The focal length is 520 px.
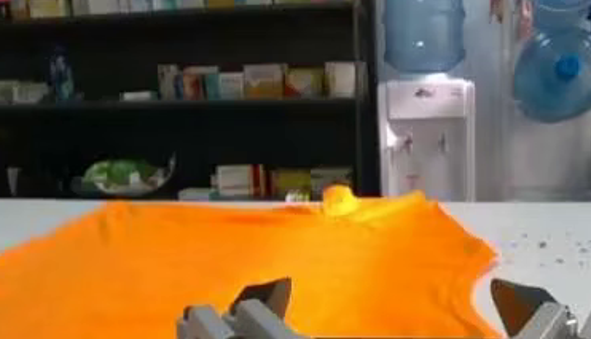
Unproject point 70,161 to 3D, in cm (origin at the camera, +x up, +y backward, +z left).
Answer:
(3.2, -218.8, 87.1)

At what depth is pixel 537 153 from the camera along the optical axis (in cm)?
185.9

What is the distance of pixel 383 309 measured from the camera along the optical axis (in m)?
0.390

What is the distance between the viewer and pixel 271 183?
190.2 centimetres

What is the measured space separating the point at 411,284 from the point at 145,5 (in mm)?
1699

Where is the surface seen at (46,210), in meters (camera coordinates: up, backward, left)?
(-0.051, -0.686, 0.301)

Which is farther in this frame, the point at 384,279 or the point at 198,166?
the point at 198,166

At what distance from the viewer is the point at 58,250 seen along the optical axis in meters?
0.562

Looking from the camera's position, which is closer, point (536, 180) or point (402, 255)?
point (402, 255)

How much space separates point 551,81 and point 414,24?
1.491ft

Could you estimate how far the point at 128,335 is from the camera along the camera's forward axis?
396 mm

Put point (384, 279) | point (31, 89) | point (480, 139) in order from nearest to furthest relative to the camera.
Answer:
1. point (384, 279)
2. point (480, 139)
3. point (31, 89)

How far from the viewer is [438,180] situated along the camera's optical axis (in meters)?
1.662

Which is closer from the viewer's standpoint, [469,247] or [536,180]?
[469,247]

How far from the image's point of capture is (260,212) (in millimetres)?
601

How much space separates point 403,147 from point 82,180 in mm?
1205

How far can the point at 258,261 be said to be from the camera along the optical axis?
48.9 cm

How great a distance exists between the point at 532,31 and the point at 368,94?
0.604m

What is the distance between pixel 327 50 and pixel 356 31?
0.204m

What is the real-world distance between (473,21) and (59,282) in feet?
5.438

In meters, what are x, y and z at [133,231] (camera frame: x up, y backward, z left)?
(-0.066, -0.586, 0.170)

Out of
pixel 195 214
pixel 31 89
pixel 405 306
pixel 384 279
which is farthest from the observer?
pixel 31 89

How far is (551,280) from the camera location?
389mm
